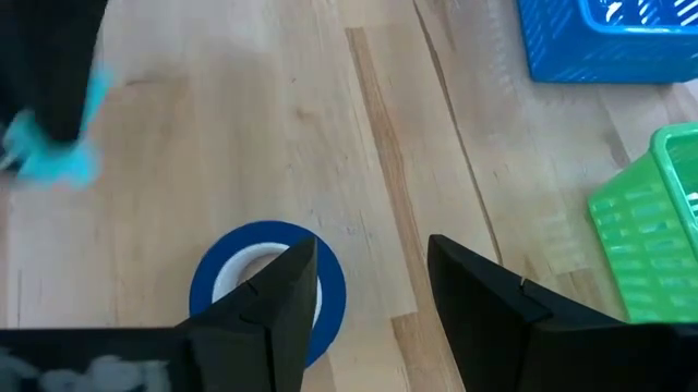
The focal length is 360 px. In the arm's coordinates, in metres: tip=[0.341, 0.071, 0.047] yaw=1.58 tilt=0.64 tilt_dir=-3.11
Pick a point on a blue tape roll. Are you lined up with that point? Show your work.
Blue tape roll: pixel (332, 288)
Where the gripper would land if lowered vertically: (371, 269)
Gap right in the image ≈ -0.017 m
Gap up in the image ≈ -0.009 m
Image right, in the arm's axes = (cos(yaw), sin(yaw)) = (cos(1.58), sin(1.58)) = (-0.009, 1.000)
Image up, in the arm's axes = (-sin(yaw), cos(yaw)) = (-1.000, -0.009)
Move = gap right · image right + gap up · image up = -0.017 · (-0.009, 1.000) + (-0.009) · (-1.000, -0.009) = (0.009, -0.017) m
Goal = tip + move = (0.341, 0.071) + (0.009, -0.017) = (0.350, 0.054) m
Length of the move = √(0.009² + (-0.017)²) = 0.019 m
Lined up (within 0.02 m)? 0.019 < 0.02, so yes
